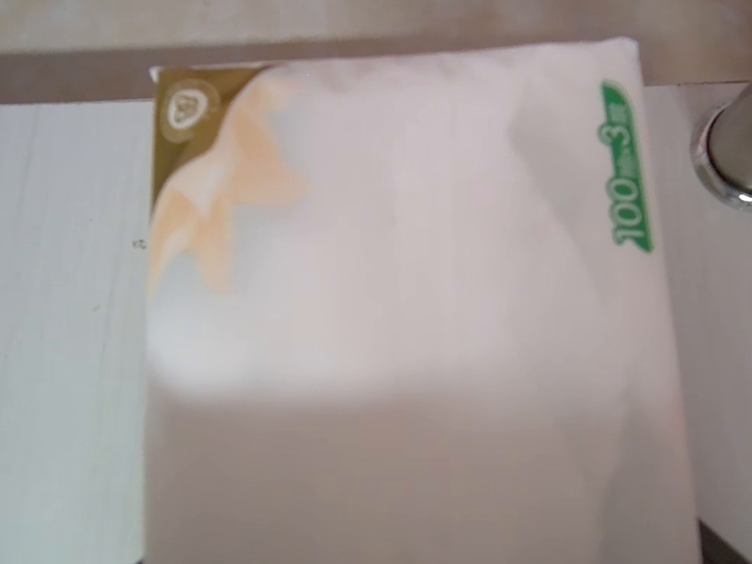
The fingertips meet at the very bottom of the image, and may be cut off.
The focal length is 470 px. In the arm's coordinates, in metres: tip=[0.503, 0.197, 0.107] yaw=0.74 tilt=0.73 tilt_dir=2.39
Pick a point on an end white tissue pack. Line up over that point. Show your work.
End white tissue pack: pixel (481, 223)
Spot straight below the gripper: (439, 528)
Error right in the image ≈ 0.010 m
Error up in the image ≈ 0.051 m
Image right, in the arm's axes = (cos(yaw), sin(yaw)) = (cos(0.74), sin(0.74)) = (0.738, 0.674)
Image up, in the arm's axes = (-sin(yaw), cos(yaw)) = (-0.674, 0.738)
Move = error right · image right + error up · image up = 0.010 · (0.738, 0.674) + 0.051 · (-0.674, 0.738) = (-0.027, 0.044) m
Goal = tip + move = (0.503, 0.197) + (-0.027, 0.044) = (0.476, 0.241) m
Distance to move = √((-0.027)² + 0.044²) = 0.052 m
Lined up already (within 0.02 m)? 0.052 ≥ 0.02, so no
